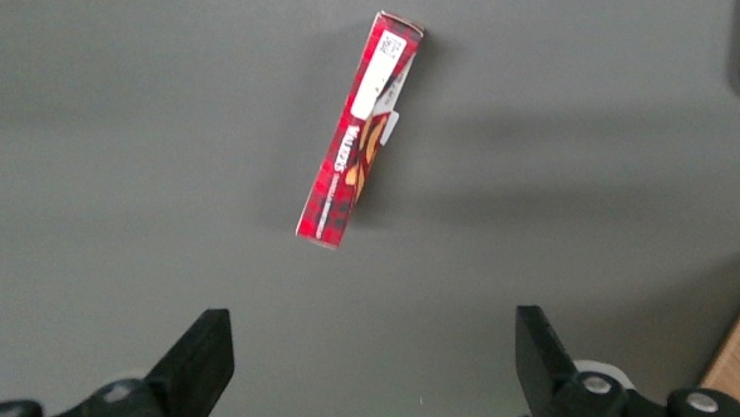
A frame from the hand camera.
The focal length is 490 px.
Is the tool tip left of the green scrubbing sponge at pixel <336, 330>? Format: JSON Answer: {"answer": null}
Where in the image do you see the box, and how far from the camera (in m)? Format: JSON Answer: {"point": [359, 148], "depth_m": 0.412}
